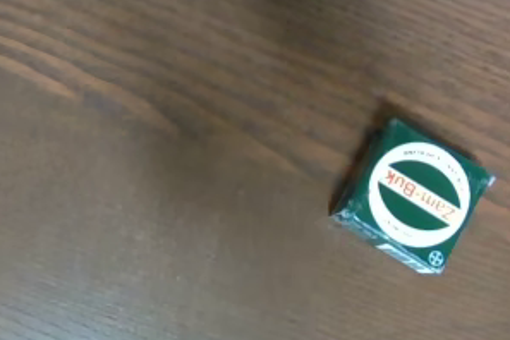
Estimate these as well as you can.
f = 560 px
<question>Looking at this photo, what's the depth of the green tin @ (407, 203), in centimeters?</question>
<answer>30</answer>
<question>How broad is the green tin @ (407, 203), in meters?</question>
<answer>0.06</answer>
